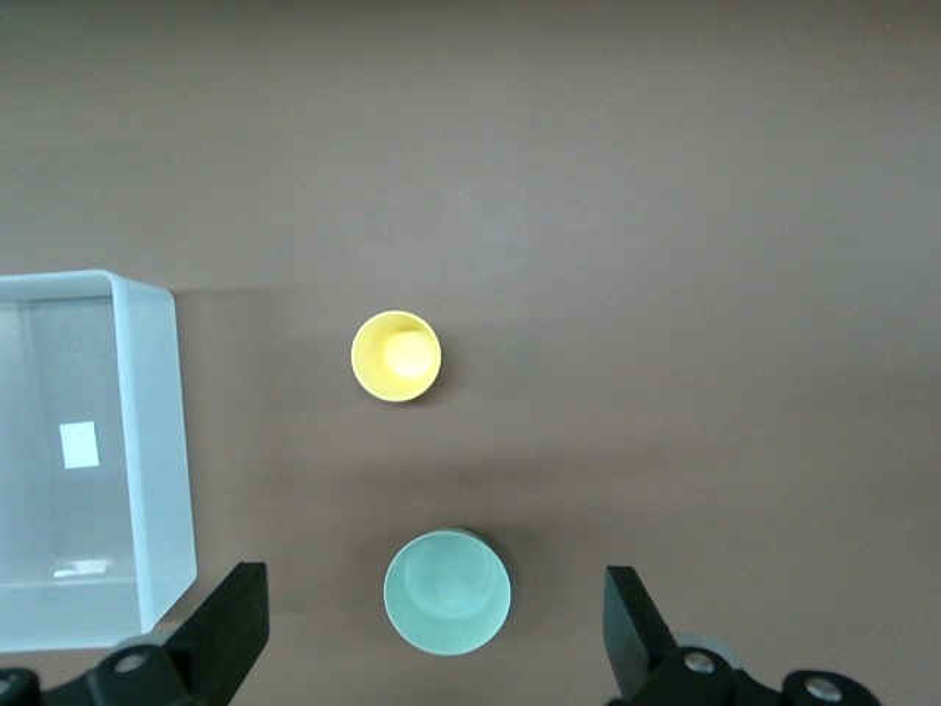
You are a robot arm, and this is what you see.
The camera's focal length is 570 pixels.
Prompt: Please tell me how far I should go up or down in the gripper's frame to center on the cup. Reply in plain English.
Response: Roughly 1.2 inches up.

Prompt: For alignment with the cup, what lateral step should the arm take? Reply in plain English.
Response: Maybe 2.7 inches to the left.

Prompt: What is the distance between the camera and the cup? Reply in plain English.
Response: 22.2 inches or so.

